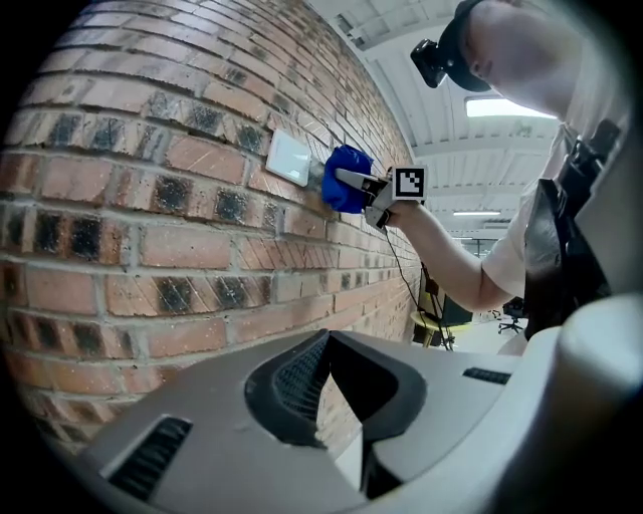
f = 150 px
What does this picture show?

A person wearing a cap with a camera on it uses a hand-held gripper to hold a blue cloth near a white square plate on a brick wall.

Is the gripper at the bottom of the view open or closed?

The gripper is open.

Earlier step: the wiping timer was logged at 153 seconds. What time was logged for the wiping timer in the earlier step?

153 seconds

what's the gap in depth from the white square control panel seen at (x=289, y=159) to the blue cloth seen at (x=337, y=195)
In cm, please.

6.3 cm.

